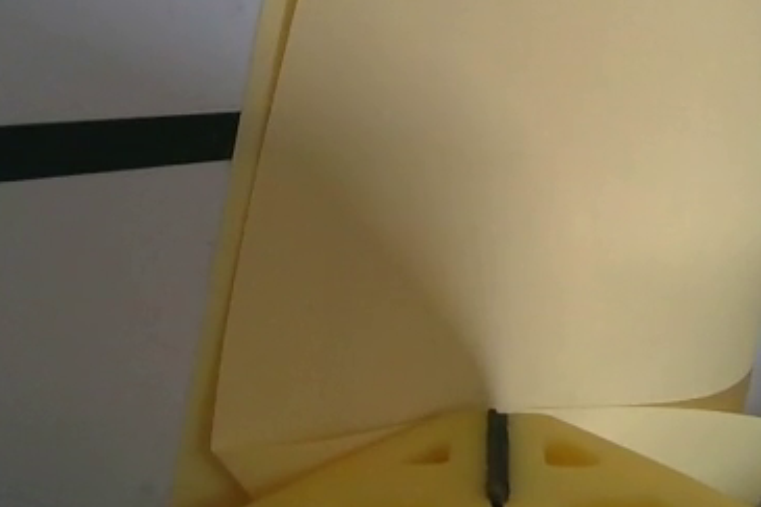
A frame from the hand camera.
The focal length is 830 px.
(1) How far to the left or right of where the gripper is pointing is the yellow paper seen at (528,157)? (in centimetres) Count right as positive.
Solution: 0.3
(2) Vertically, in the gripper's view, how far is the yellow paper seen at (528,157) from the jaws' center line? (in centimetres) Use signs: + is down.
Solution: -3.0
